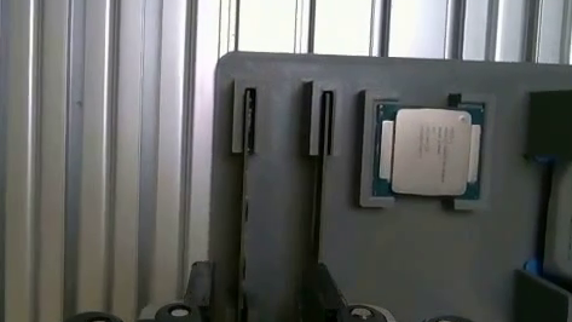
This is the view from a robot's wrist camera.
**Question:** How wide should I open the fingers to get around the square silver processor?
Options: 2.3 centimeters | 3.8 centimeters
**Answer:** 3.8 centimeters

